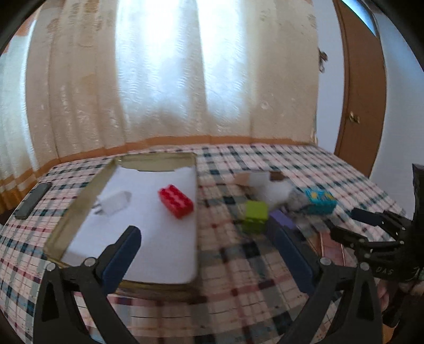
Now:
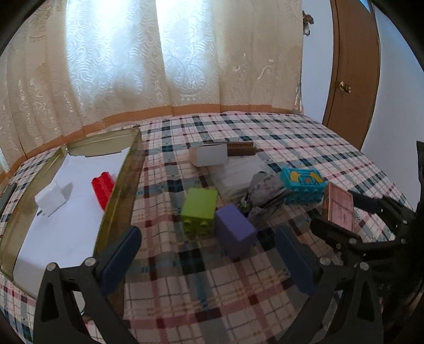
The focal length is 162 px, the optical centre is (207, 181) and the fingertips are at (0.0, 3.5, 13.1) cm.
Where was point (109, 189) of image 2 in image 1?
[181, 198]
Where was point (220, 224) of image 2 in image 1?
[272, 222]
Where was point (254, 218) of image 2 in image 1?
[291, 220]
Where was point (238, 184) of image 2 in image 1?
[277, 198]
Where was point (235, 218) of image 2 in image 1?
[283, 218]
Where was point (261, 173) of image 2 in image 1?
[293, 191]
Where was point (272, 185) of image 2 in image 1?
[302, 199]
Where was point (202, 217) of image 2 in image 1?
[260, 218]
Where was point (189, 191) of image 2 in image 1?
[248, 202]
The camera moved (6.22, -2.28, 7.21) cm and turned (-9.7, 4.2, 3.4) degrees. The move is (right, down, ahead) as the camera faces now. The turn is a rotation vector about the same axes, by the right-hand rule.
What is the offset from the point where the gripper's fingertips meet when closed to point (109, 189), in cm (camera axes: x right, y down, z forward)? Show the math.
In image 1: (181, 198)
Lens distortion: too large to triangulate
Depth ≈ 17.5 cm
Right of the camera ≈ -12.2 cm
Down from the camera ≈ 1.1 cm
From the fingertips = (right, down, depth) - fingertips = (-12.2, 1.1, 17.5) - (0.0, 3.5, 13.1) = (-12.2, -2.4, 4.4) cm
Would the fingertips close on that exact spot? no
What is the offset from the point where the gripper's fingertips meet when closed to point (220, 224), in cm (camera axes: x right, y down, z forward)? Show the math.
In image 1: (272, 222)
Lens distortion: too large to triangulate
Depth ≈ 14.0 cm
Right of the camera ≈ 1.1 cm
Down from the camera ≈ 3.9 cm
From the fingertips = (right, down, depth) - fingertips = (1.1, 3.9, 14.0) - (0.0, 3.5, 13.1) = (1.1, 0.4, 0.9) cm
Would the fingertips close on that exact spot? maybe
